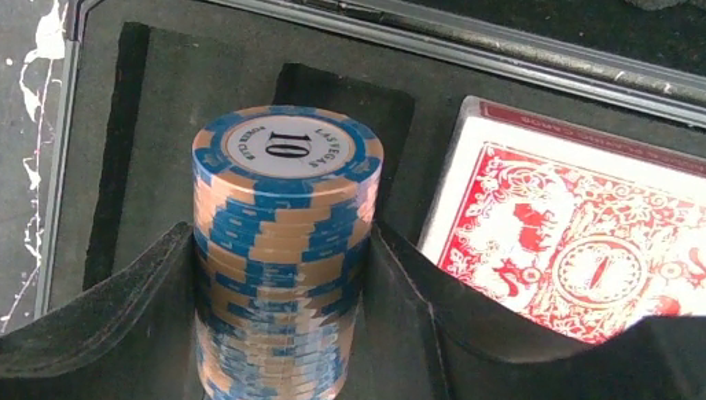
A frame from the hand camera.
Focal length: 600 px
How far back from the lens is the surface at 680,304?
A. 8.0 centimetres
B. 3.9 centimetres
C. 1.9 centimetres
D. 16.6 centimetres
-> D. 16.6 centimetres
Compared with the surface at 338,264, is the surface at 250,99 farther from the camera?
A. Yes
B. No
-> A. Yes
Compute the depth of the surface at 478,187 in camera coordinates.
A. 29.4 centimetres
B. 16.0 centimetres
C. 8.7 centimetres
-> B. 16.0 centimetres
